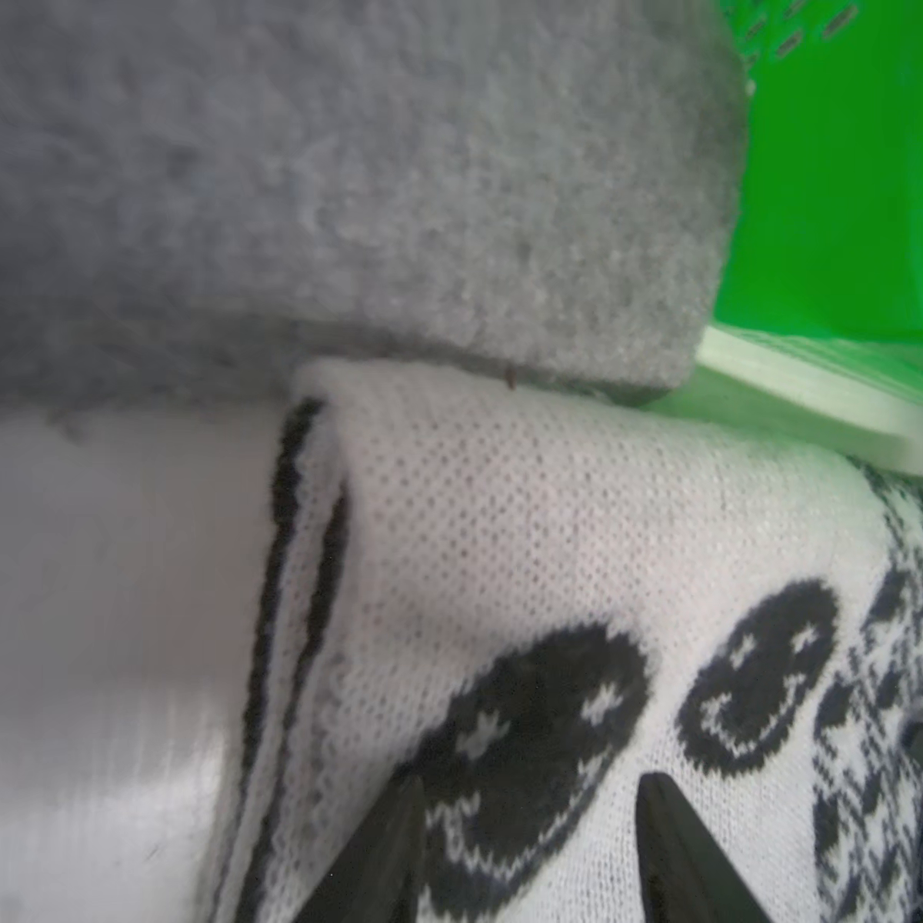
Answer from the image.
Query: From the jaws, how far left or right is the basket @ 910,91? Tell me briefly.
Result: Lining my fingers up with the basket @ 910,91 takes a sideways move of 6.9 centimetres right.
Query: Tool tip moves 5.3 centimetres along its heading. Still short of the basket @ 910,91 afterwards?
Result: No
